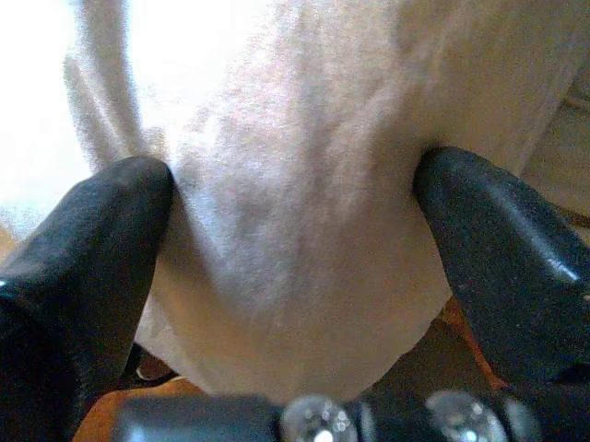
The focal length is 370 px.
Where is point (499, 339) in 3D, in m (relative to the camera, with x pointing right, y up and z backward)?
(0.038, -0.022, -0.067)

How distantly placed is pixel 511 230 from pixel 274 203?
46 millimetres

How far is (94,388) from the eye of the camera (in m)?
0.062

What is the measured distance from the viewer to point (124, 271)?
68 millimetres

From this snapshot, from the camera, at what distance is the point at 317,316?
9.8cm

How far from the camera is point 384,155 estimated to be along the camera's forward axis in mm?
83

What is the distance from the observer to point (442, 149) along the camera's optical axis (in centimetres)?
8.7

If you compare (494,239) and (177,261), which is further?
(177,261)

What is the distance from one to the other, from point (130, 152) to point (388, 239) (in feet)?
0.224

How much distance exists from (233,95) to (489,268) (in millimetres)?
61

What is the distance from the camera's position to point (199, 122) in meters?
0.081

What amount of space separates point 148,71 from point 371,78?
5.0cm

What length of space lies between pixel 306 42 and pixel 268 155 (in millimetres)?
24

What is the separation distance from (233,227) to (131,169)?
25mm

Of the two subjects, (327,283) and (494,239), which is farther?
(327,283)

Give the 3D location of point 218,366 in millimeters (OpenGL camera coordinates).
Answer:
(-22, -44, -108)

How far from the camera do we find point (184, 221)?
0.086m

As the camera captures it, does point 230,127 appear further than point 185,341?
No

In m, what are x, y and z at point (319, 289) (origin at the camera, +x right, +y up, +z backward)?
(0.007, -0.018, -0.093)

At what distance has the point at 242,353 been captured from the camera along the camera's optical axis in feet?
0.339

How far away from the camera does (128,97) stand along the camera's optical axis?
8.6 cm
